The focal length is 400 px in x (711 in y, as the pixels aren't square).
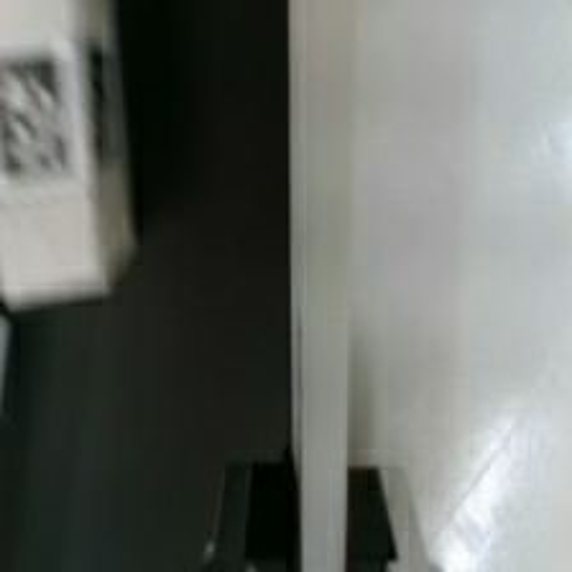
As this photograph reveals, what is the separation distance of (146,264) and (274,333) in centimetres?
5.1

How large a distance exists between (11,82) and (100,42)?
0.026 meters

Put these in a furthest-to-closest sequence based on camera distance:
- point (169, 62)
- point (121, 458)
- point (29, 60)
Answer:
point (121, 458) → point (169, 62) → point (29, 60)

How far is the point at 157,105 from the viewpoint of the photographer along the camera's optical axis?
143 millimetres

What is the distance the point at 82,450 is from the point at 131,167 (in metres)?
0.071

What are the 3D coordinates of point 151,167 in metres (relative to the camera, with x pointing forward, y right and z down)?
(0.146, -0.050, -0.023)

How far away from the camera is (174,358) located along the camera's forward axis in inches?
6.33

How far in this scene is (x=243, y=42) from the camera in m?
0.141

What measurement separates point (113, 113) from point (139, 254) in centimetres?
3.2

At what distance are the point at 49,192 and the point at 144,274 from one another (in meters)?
0.043

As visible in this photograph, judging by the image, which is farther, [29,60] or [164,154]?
[164,154]

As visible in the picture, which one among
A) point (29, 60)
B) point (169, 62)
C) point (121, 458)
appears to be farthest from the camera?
point (121, 458)

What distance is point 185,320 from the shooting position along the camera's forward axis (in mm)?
158

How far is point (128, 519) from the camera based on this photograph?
0.173 meters

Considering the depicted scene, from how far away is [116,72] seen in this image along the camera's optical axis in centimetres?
13.6

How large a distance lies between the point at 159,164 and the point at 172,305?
3.1 centimetres

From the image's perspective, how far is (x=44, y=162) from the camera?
11.3cm

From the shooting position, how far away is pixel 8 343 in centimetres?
15.3

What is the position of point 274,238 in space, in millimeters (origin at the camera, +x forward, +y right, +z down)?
(154, -6, -9)

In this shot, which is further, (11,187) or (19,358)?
(19,358)

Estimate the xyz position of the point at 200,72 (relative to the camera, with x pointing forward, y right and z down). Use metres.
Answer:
(0.142, -0.031, -0.041)

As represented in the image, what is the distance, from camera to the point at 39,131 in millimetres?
111
